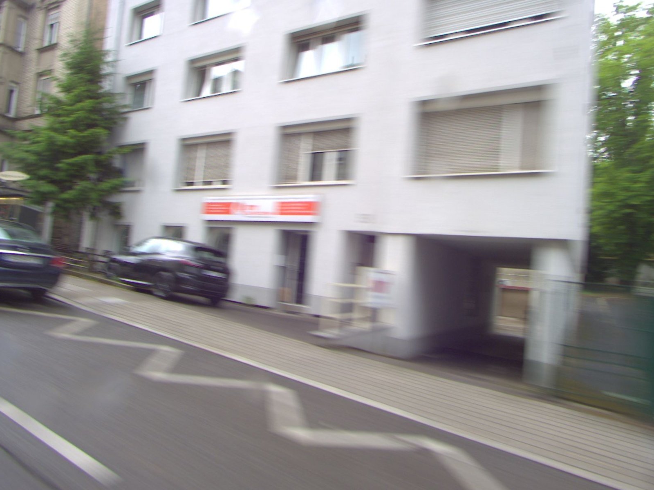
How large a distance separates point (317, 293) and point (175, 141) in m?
8.26

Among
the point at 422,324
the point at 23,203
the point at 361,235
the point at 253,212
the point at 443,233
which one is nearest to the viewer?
the point at 443,233

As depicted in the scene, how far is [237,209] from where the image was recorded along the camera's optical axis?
13.2 meters

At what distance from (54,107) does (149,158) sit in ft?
12.7

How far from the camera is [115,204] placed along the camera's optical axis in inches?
648

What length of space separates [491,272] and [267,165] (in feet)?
38.3

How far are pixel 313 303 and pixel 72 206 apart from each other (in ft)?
31.8

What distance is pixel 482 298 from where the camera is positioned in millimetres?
17133

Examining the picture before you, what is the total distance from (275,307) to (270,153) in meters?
4.65

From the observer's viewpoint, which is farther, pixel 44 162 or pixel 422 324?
pixel 44 162

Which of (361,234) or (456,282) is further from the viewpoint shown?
(456,282)

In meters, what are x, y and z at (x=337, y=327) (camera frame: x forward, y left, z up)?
(9.70, -0.27, -1.92)

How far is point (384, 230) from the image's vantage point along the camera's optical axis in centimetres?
1009

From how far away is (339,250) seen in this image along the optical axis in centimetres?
1123

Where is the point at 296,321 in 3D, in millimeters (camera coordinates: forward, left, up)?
(10054, 763, -1831)

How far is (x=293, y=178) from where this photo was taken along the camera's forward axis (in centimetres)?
1269

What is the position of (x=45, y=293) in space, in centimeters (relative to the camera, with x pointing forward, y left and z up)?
(821, 561, -95)

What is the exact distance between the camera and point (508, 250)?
12085 millimetres

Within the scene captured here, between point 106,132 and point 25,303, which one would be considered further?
point 106,132

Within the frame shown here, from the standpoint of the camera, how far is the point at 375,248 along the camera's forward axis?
11.8m

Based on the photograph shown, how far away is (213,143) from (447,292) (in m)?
9.54

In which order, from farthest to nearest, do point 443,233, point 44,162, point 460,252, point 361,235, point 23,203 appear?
1. point 23,203
2. point 44,162
3. point 460,252
4. point 361,235
5. point 443,233

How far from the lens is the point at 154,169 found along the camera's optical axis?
15.7 metres
